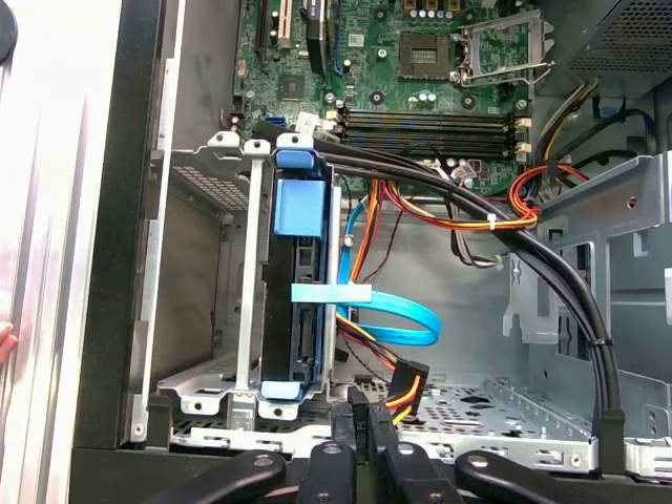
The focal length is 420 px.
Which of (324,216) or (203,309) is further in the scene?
(203,309)

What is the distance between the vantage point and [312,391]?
19.2cm

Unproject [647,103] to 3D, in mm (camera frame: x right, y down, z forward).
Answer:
(259, -127, 342)

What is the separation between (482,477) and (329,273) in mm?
114

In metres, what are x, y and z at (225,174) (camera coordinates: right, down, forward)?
(-0.063, -0.046, 0.234)

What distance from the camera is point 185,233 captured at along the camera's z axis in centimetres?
27.1

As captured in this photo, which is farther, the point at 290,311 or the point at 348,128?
the point at 348,128

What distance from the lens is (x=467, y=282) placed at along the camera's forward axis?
1.123 ft

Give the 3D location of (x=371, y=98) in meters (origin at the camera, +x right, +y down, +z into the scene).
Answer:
(0.029, -0.131, 0.341)

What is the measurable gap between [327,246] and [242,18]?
266 millimetres

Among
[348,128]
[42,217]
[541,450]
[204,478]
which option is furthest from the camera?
[42,217]

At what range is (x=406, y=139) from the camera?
13.04 inches

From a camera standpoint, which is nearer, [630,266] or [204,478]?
[204,478]

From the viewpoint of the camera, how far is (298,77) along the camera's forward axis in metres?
0.35

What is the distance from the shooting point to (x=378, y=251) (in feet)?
1.14

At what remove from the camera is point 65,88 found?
37.2 centimetres

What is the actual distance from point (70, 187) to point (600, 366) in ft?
1.35

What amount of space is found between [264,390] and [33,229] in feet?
1.01

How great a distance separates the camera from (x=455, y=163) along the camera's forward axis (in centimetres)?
32.6

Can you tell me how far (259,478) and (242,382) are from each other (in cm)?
9.3

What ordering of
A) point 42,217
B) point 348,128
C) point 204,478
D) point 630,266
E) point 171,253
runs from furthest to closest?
point 42,217, point 348,128, point 171,253, point 630,266, point 204,478

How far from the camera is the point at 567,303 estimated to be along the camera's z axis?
216 mm

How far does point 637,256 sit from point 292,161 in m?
0.18
